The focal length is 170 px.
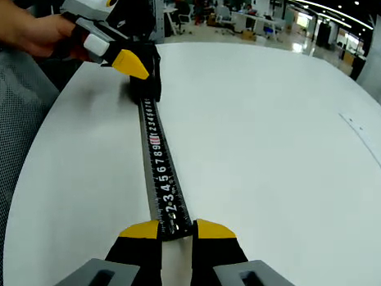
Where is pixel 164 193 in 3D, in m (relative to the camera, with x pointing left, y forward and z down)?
(0.020, 0.132, 0.040)

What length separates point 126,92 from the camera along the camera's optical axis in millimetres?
284

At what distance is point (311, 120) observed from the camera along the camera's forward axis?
237 mm

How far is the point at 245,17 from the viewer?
11.847ft

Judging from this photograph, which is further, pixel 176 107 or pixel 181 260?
pixel 176 107

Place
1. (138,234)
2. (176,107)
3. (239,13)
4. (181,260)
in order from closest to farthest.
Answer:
(138,234) < (181,260) < (176,107) < (239,13)

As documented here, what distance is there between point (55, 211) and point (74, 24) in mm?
243

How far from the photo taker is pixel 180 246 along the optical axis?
11.9 cm

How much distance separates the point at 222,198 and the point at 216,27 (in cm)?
531.0

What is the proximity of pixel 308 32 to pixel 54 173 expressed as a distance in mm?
6354

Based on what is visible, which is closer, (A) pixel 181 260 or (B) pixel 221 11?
(A) pixel 181 260

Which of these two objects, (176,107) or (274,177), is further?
(176,107)

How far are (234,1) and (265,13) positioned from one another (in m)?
1.05

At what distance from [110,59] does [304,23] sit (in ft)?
20.41

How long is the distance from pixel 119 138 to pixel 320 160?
259mm

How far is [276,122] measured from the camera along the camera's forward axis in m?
0.23

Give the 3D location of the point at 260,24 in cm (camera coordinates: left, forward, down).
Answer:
(-194.3, 359.6, -311.5)

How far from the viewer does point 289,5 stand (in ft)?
11.18

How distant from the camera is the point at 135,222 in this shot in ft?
0.42

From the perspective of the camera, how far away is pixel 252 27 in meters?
3.71

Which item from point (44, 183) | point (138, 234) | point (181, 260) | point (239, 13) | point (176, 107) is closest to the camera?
point (138, 234)

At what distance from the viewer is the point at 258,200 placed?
14.8 centimetres

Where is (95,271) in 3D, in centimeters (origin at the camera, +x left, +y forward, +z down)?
(3.6, 4.6, 5.1)
